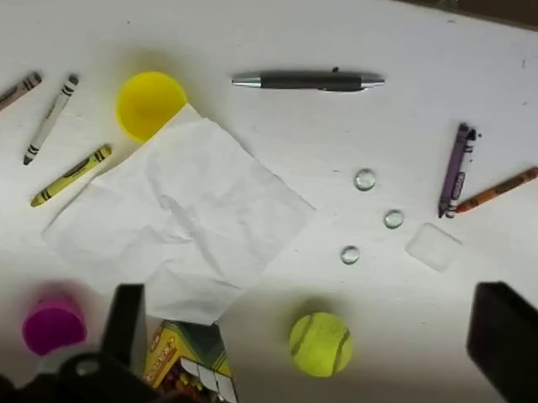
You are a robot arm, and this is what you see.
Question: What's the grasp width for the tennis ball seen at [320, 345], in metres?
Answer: The tennis ball seen at [320, 345]: about 0.065 metres.

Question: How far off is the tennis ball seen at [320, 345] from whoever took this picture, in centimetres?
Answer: Around 61.8 centimetres.

